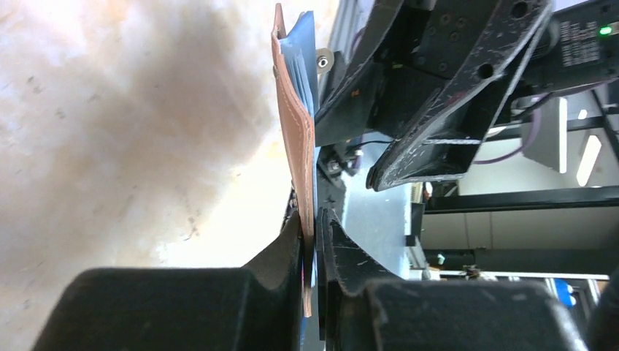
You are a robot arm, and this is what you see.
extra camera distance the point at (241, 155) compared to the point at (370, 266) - 16 cm.
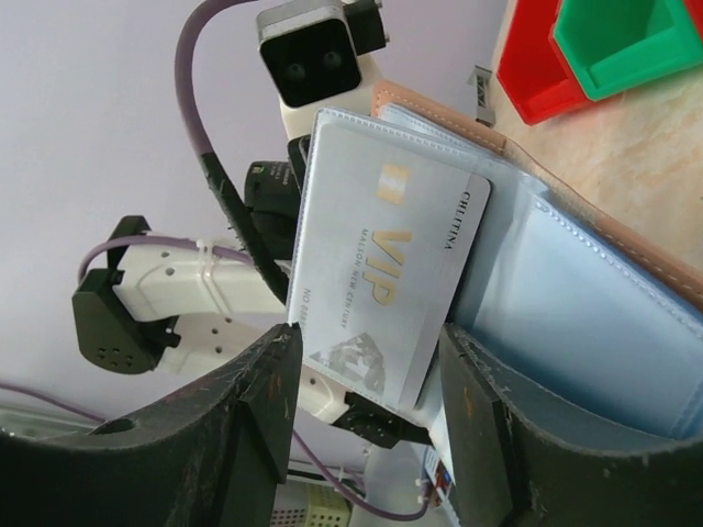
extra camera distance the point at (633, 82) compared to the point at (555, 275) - 24 cm.
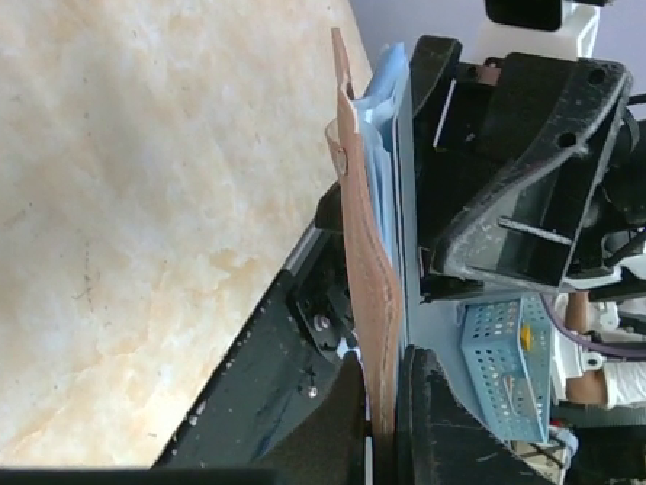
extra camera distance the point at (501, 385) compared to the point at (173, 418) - 50 cm.
